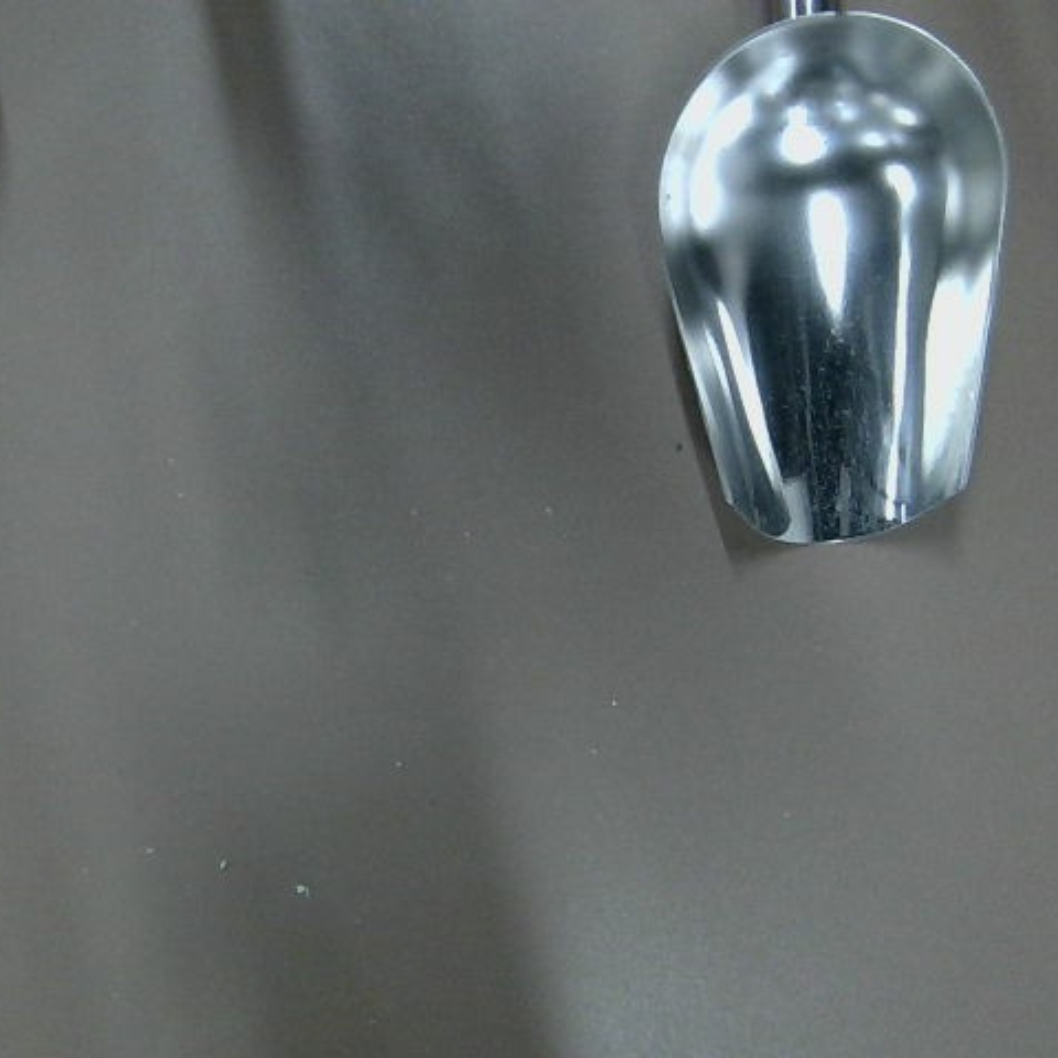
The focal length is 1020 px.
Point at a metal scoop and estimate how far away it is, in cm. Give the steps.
Location: (836, 170)
Edges: (666, 256), (993, 290)
Span in the image = sqrt((993 - 666)^2 + (290 - 256)^2) = 329 px
True span: about 9.1 cm
Distance = focal length * true span / span in the image = 1020 * 9.1 / 329 = 28.2 cm
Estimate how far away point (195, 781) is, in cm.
32.6
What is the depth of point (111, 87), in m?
0.35
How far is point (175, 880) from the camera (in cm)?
32.4
